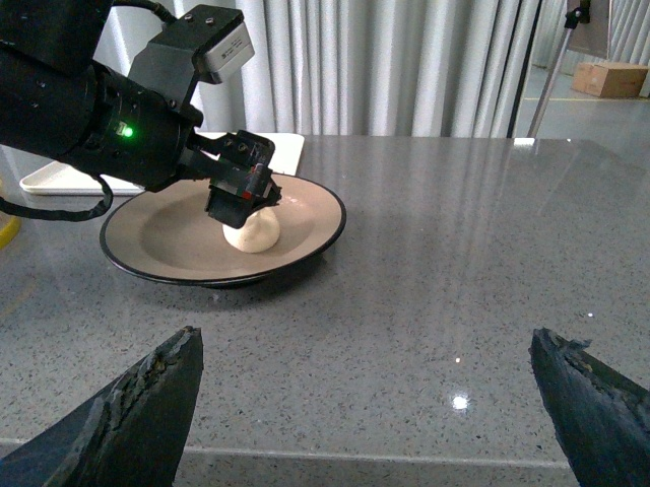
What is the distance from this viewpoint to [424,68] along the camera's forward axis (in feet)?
2.437

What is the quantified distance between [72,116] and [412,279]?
0.287 meters

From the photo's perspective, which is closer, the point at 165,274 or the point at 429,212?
the point at 165,274

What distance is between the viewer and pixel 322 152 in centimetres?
69.0

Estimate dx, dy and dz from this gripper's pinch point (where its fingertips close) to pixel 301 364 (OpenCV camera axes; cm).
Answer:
(-2.5, 5.9, 18.3)

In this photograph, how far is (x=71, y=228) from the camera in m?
0.459

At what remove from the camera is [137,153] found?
24.0 centimetres

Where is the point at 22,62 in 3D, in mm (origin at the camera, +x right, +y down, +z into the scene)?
(-143, -88, 189)

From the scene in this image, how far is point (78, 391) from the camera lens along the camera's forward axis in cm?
26.3

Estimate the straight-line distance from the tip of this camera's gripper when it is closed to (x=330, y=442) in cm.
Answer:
16.1

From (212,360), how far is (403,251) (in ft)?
0.726

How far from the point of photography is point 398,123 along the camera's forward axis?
2.636 feet

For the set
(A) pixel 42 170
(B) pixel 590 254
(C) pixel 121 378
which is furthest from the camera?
(A) pixel 42 170

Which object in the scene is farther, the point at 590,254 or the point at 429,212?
the point at 429,212

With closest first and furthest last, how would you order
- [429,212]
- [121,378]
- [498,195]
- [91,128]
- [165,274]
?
[121,378] < [91,128] < [165,274] < [429,212] < [498,195]

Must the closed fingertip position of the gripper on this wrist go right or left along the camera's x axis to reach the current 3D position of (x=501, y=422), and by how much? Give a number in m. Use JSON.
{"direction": "right", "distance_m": 0.100}

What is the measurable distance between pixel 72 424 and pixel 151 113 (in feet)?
0.703

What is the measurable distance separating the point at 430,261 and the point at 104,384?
0.971 feet

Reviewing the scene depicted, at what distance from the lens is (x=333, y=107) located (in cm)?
76.6

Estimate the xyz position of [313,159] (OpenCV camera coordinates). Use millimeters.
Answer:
(-19, -145, 660)

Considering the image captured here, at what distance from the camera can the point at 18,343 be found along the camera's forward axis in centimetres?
30.2

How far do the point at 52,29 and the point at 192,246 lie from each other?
0.218 m

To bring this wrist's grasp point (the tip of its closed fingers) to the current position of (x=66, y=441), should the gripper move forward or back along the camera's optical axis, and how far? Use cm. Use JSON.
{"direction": "back", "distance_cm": 3.7}

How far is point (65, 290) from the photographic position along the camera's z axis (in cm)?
35.8

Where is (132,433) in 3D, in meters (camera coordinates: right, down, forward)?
(-0.035, 0.033, 0.072)

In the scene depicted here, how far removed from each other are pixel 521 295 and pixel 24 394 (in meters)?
0.384
